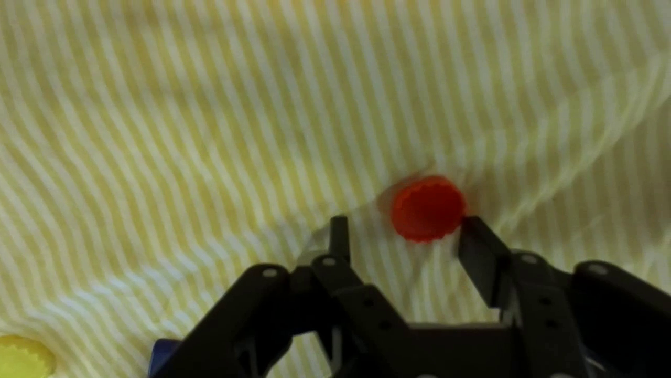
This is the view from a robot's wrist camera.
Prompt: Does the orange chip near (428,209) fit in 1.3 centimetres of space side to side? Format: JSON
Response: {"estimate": false}

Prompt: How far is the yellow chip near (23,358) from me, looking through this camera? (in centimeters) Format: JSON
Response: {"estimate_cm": 18.4}

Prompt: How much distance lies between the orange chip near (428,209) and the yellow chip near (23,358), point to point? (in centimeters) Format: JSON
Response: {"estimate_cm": 20.3}

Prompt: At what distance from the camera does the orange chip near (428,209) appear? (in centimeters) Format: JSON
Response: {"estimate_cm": 16.1}

